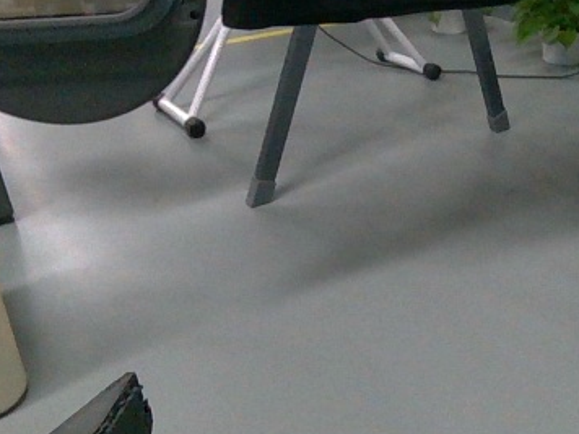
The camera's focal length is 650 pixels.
Is the point at (262, 293) at less than 540 millimeters from the camera?
Nope.
The point at (308, 270) from the point at (59, 387), distance? In millimetres, please. Reply in plain English.
From the point at (308, 270) to the point at (59, 387) it is 414 millimeters.
depth of the point at (59, 387)
In millimetres, please. Reply in plain English.
From the viewpoint of this photo, the point at (59, 387) is 886 millimeters away.
